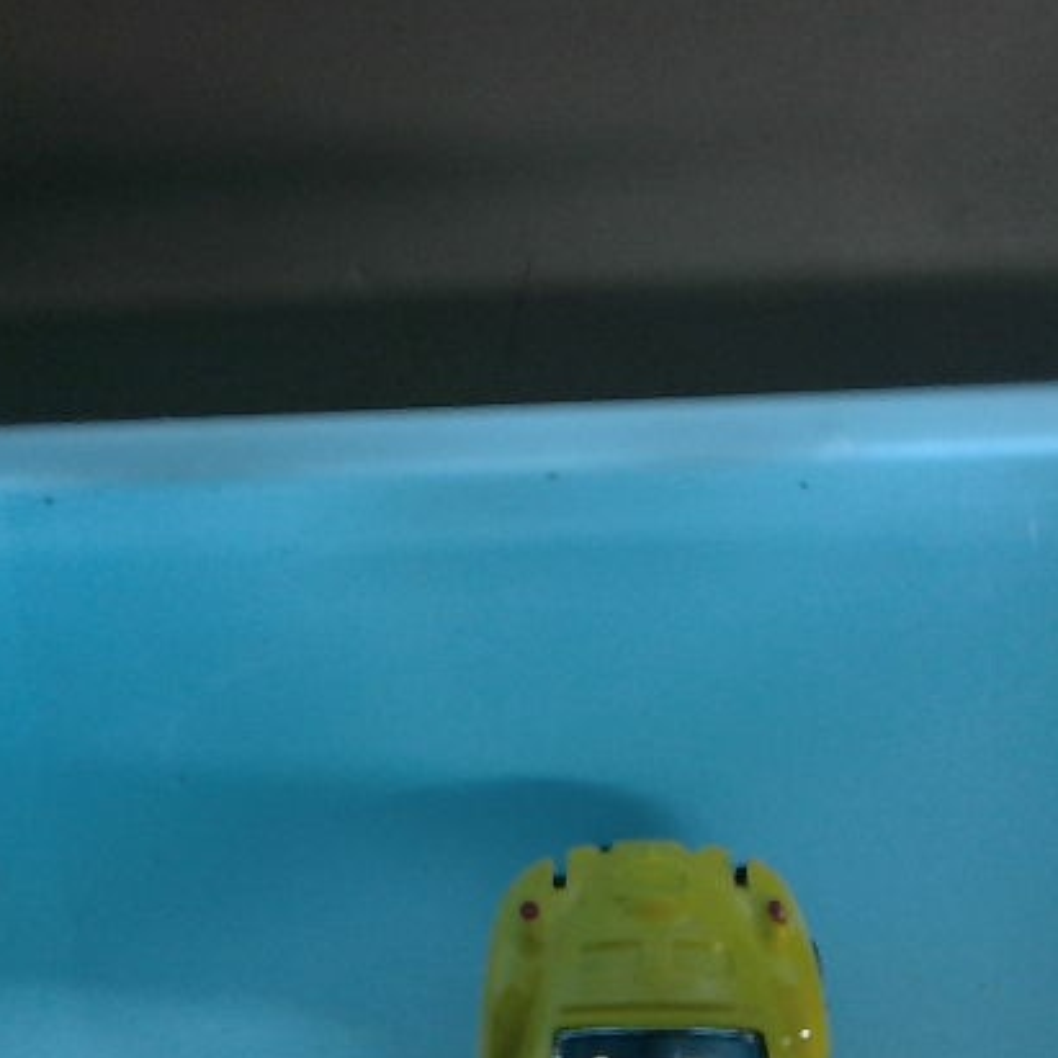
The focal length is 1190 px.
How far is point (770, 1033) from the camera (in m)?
0.13
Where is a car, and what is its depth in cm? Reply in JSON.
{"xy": [657, 987], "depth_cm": 12.9}
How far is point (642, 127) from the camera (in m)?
0.17
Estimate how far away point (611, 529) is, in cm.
18.0
